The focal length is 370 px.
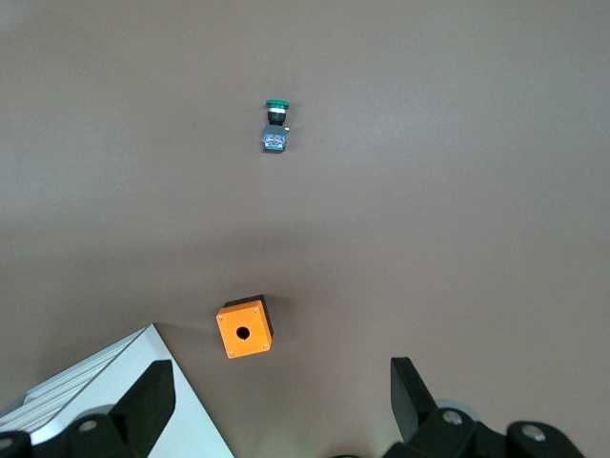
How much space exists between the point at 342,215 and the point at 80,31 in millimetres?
524

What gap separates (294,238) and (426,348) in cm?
31.2

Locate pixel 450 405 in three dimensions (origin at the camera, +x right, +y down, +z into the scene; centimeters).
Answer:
(26.5, 32.5, 67.9)

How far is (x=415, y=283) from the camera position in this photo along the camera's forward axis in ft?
2.117

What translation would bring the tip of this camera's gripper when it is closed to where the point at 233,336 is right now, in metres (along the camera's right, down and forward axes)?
(-0.110, 0.113, 0.438)

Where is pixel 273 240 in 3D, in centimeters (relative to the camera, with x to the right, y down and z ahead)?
(-5.9, 1.8, 64.1)

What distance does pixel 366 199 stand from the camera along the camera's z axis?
2.051 ft

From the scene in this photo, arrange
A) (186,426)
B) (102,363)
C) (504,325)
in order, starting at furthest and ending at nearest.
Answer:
(504,325), (186,426), (102,363)

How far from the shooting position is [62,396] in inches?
18.75

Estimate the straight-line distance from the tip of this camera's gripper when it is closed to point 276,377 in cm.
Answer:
56.1

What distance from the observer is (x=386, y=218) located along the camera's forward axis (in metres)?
0.629

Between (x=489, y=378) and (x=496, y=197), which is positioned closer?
(x=496, y=197)

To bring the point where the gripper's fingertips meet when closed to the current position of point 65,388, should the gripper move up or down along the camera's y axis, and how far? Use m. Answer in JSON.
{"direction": "down", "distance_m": 0.163}

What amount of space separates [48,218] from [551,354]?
93.1 cm

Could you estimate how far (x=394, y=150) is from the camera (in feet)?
2.004

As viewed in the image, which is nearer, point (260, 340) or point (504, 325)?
point (260, 340)

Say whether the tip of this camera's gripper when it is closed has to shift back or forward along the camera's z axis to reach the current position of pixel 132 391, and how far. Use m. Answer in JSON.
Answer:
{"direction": "back", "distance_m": 0.041}

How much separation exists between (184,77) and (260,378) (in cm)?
54.3

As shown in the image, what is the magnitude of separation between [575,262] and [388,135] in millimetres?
392

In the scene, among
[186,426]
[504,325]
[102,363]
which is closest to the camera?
[102,363]

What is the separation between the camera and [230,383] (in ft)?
2.248

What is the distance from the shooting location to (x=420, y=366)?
2.196 feet

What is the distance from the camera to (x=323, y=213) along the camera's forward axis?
0.631 metres

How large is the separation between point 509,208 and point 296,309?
404 millimetres

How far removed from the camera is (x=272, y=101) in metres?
0.588

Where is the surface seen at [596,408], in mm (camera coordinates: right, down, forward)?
(530, 327, 672)
